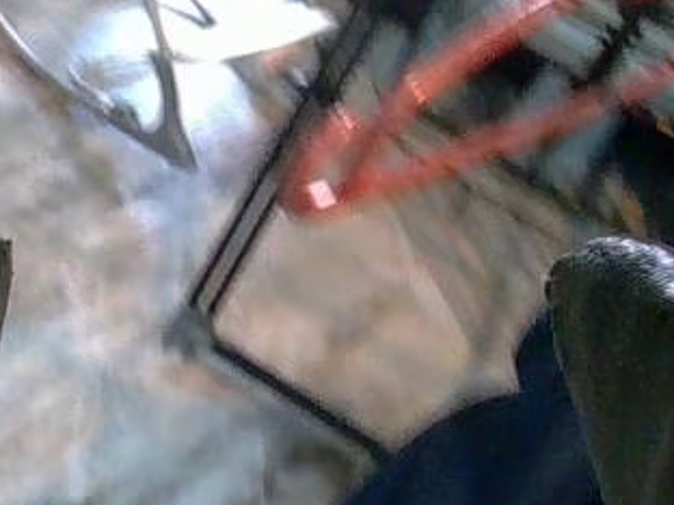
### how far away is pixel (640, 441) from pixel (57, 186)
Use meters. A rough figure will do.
1.15 meters

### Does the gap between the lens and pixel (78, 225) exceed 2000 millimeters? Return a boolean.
False

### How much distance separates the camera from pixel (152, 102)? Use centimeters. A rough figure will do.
136 centimeters

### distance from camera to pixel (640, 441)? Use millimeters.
89 millimeters

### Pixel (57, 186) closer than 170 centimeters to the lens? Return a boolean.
True

